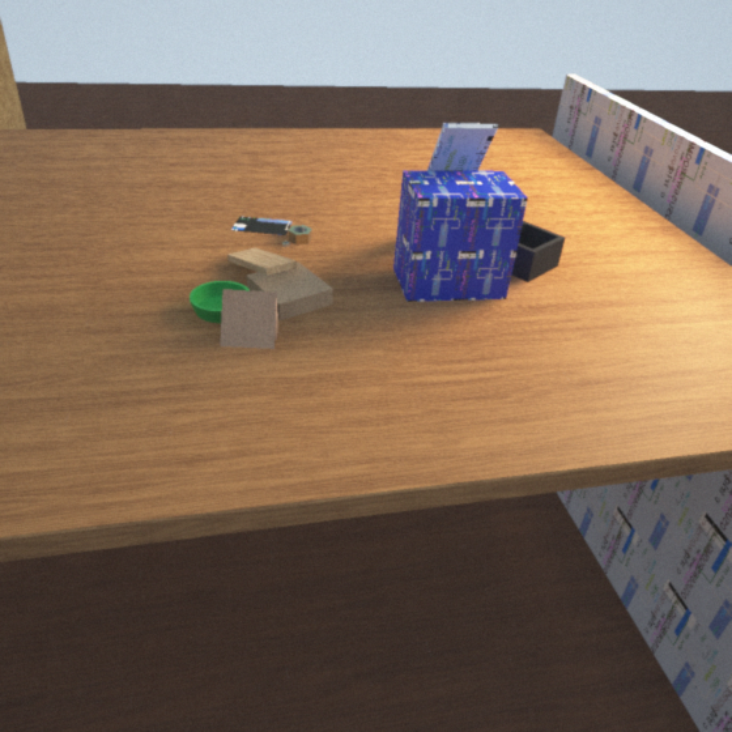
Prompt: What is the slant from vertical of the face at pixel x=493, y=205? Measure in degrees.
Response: 0°

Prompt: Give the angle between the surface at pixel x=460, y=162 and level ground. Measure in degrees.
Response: 57°

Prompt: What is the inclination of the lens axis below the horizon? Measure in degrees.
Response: 36°

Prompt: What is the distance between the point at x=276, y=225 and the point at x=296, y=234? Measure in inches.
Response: 3.0 in

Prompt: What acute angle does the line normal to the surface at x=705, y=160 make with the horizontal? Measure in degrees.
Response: 0°

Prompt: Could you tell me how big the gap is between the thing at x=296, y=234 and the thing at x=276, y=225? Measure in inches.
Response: 0.4 in

